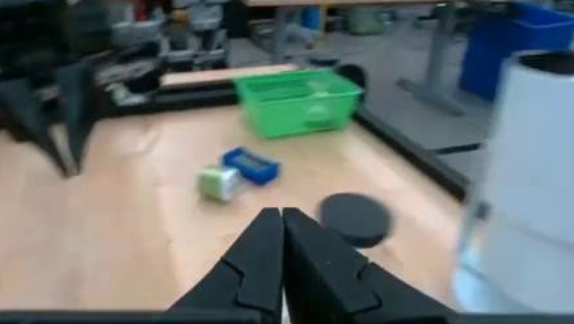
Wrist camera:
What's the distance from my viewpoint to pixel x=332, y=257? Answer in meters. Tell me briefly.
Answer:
Pixel x=332, y=257 sits 0.076 m from the camera.
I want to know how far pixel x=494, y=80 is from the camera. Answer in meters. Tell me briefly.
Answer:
Pixel x=494, y=80 sits 2.919 m from the camera.
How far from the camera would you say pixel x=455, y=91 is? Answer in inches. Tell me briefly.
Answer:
From the lens, pixel x=455, y=91 is about 124.3 in away.
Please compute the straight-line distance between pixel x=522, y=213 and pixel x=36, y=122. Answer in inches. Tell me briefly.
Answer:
The segment joining pixel x=522, y=213 and pixel x=36, y=122 has a length of 12.5 in.
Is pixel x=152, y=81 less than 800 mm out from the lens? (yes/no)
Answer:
yes
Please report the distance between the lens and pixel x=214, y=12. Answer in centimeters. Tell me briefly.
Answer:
Relative to the camera, pixel x=214, y=12 sits at a depth of 210.0 cm.
